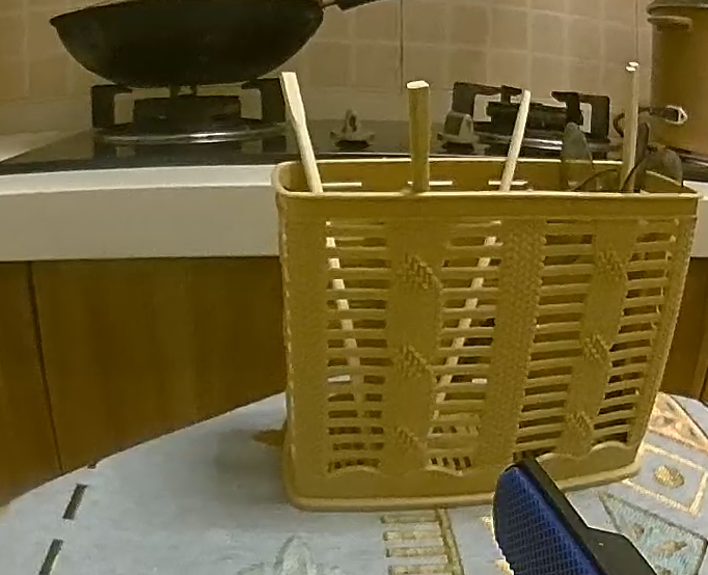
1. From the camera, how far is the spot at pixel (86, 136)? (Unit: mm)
666 millimeters
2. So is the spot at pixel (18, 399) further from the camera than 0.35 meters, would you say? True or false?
True
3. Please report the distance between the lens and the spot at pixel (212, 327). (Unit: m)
0.449 meters
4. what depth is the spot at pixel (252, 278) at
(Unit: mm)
438 millimeters
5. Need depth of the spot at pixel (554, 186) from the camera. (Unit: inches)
12.1 inches
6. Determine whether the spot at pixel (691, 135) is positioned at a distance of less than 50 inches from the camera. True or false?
True
